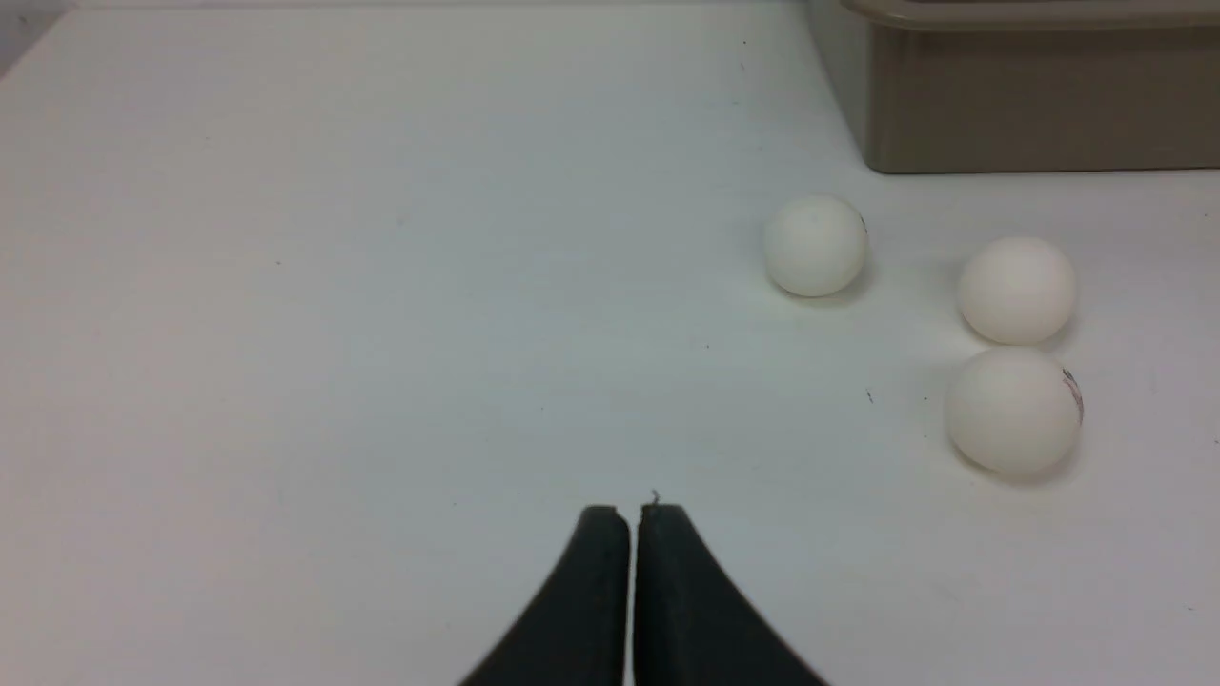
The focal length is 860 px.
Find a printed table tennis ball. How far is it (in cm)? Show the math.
Position in the image: (815, 236)
Edges: (764, 252), (866, 239)
Size in the image = sqrt((866 - 764)^2 + (252 - 239)^2) = 103 px
Real size: about 3.9 cm
Distance from the camera = focal length * real size / size in the image = 860 * 3.9 / 103 = 32.6 cm
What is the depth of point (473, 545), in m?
0.261
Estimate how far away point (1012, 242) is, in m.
0.311
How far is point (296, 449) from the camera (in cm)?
28.6
